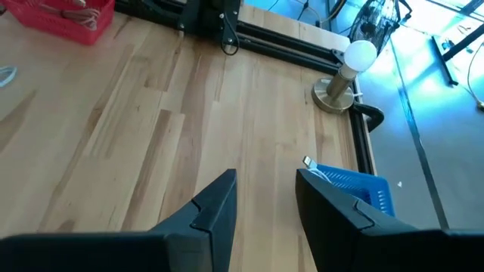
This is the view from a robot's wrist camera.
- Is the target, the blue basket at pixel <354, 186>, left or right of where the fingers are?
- right
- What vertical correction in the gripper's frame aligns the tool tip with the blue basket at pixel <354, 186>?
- 192 mm down
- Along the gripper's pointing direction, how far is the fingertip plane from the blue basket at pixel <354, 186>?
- about 299 mm
